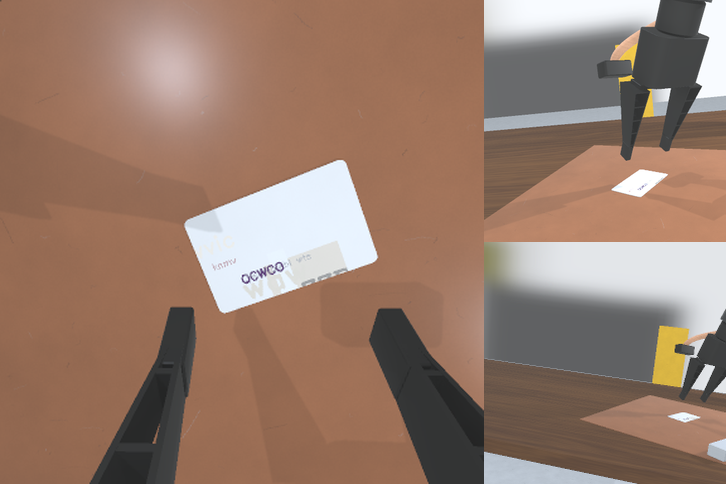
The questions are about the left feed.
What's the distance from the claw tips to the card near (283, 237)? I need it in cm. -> 5.9
